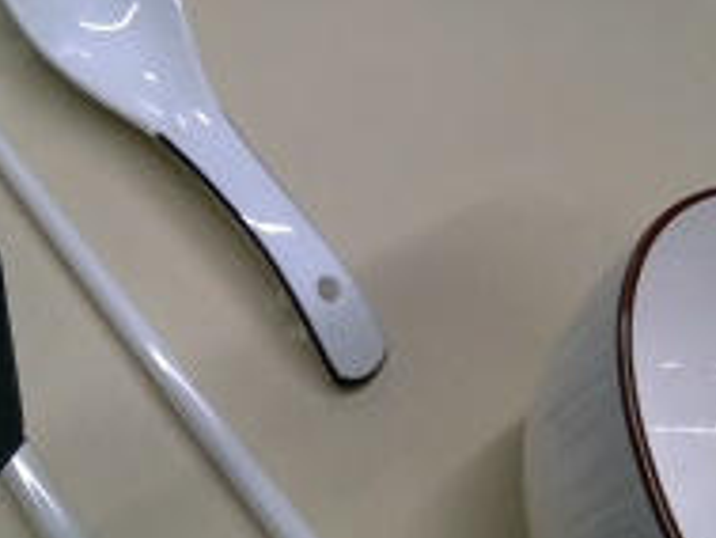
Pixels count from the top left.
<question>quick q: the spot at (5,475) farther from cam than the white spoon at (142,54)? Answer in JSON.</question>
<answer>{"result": false}</answer>
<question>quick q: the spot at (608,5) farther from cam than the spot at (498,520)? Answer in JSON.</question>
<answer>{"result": true}</answer>
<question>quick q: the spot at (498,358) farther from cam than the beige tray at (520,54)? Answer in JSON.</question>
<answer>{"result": false}</answer>
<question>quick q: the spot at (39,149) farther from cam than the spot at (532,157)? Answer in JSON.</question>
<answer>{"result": false}</answer>
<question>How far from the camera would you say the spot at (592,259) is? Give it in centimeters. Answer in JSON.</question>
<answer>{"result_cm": 23.2}</answer>
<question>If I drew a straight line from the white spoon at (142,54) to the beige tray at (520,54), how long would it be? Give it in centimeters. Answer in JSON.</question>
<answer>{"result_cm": 13.1}</answer>
